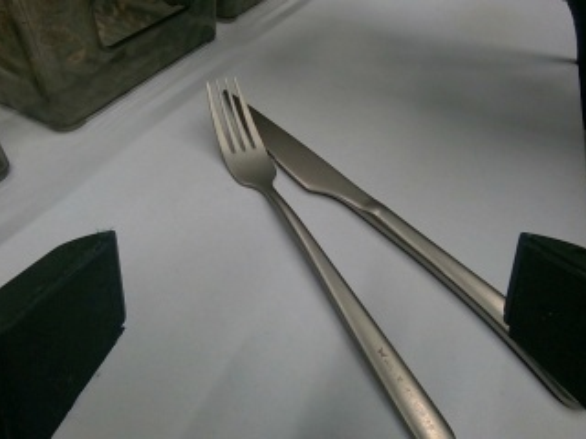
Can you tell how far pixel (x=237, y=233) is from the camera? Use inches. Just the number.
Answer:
7.0
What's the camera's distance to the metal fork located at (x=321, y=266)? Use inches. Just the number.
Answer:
6.6
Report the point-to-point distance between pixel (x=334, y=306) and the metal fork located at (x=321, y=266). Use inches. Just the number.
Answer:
0.7
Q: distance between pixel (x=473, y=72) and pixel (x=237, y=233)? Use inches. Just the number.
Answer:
9.6
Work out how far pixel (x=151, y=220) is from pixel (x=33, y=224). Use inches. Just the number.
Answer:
1.9
